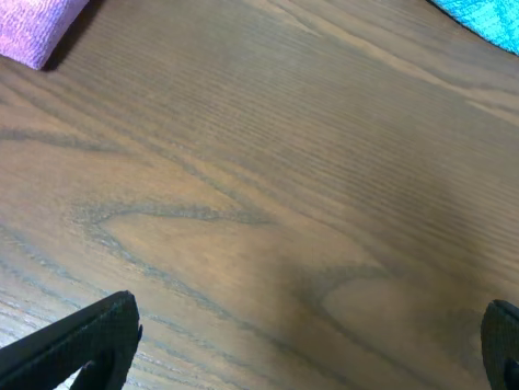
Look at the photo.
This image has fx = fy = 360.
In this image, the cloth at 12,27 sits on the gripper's left.
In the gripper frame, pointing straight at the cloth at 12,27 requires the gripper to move up.
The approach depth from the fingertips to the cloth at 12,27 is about 18.2 centimetres.
